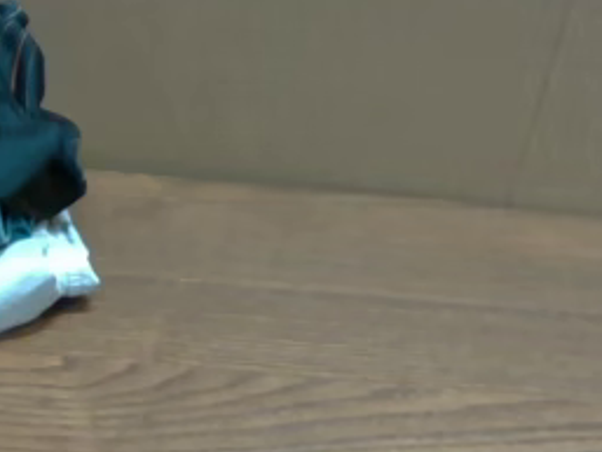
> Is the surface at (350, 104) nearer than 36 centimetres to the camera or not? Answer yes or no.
No.
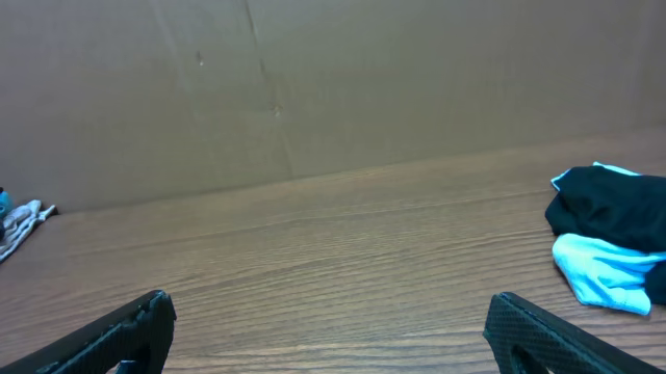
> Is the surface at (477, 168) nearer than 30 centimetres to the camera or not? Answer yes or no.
No.
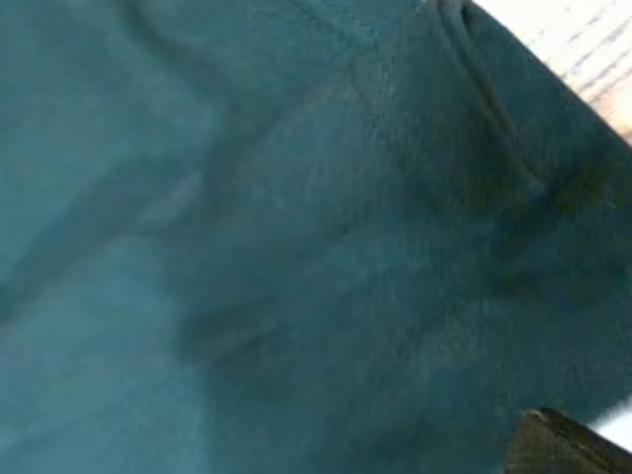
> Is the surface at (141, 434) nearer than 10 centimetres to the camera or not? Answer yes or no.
No.
